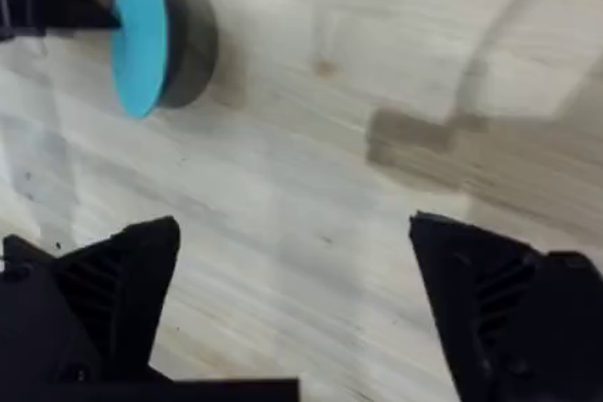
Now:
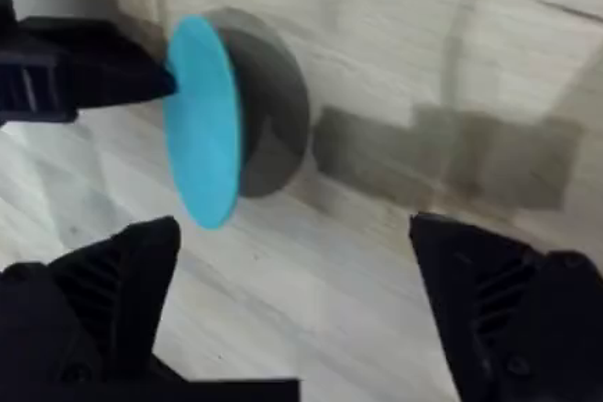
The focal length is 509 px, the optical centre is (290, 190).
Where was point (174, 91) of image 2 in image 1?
[120, 25]
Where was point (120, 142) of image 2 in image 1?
[74, 83]
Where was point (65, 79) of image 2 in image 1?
[39, 5]
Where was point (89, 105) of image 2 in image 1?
[56, 25]
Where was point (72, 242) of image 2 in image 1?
[26, 188]
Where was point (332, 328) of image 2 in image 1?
[243, 209]
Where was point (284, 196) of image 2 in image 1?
[203, 103]
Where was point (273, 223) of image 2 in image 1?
[195, 127]
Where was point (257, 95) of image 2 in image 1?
[182, 24]
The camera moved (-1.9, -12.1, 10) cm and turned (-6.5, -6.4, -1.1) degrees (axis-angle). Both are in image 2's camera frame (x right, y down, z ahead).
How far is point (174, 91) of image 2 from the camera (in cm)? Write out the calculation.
In image 1: (120, 25)
Lens distortion: small
Without the rotation = (120, 25) rotated by (6.5, 6.4, 1.1) degrees = (179, -38)
Disparity in y = -38 − 91 = -129 px
Pixels from centre = -38 − 190 = -228 px
Depth = (focal length × move down − pixels from centre × move ahead) ÷ disparity = (509 × (-12.1) − (-228) × 10) ÷ (-129) = (-6158.9 − (-2280)) ÷ (-129) = -3878.9 ÷ (-129) = 30.1 cm
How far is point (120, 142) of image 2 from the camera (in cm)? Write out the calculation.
In image 1: (74, 83)
Lens distortion: small
Without the rotation = (74, 83) rotated by (6.5, 6.4, 1.1) degrees = (135, 23)
Disparity in y = 23 − 142 = -119 px
Pixels from centre = 23 − 190 = -167 px
Depth = (focal length × move down − pixels from centre × move ahead) ÷ disparity = (509 × (-12.1) − (-167) × 10) ÷ (-119) = (-6158.9 − (-1670)) ÷ (-119) = -4488.9 ÷ (-119) = 37.7 cm
